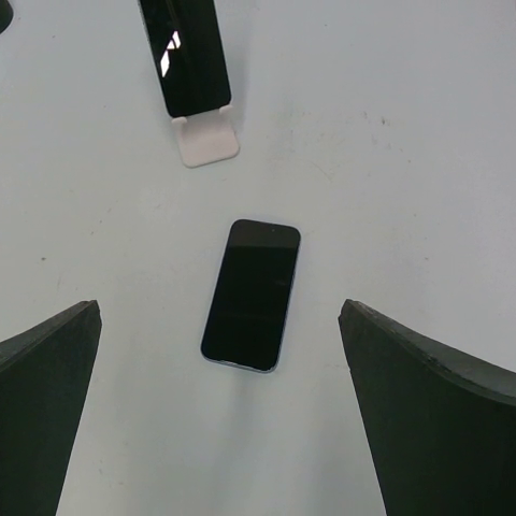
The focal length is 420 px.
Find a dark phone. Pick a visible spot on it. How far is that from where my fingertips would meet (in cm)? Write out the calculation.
Where the fingertips would meet: at (218, 308), depth: about 14.9 cm
Dark phone: at (182, 27), depth: about 40.0 cm
Forward = object depth - fingertip depth = 40.0 - 14.9 = 25.1 cm
Right of the fingertips: about -3.7 cm
Down from the fingertips: about -24.1 cm
Total distance = sqrt(forward^2 + right^2 + down^2) = sqrt(25.1^2 + (-3.7)^2 + (-24.1)^2) = 35.0 cm
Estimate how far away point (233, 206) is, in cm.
44.7
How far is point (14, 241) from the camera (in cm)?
45.6
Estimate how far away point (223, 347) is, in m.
0.380
